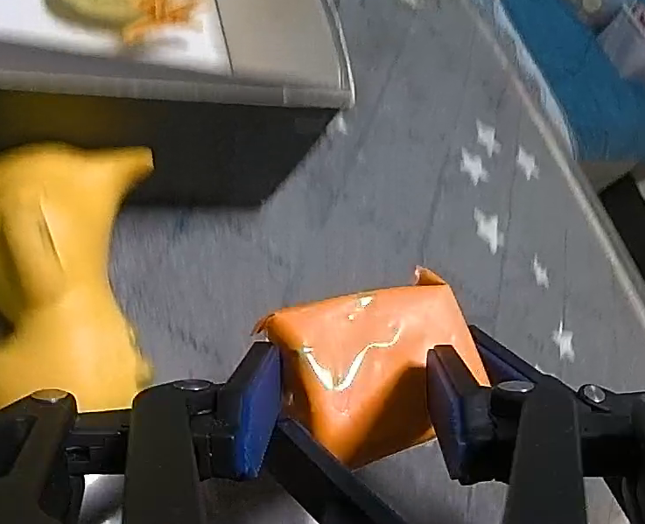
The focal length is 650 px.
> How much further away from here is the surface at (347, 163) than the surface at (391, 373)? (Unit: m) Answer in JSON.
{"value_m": 0.161}
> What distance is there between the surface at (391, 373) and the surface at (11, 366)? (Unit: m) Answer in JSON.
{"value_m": 0.096}
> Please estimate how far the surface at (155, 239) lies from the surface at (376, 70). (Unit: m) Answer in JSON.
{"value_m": 0.195}
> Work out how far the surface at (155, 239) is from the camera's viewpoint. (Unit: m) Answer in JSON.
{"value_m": 0.238}
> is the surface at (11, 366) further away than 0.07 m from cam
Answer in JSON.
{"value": true}
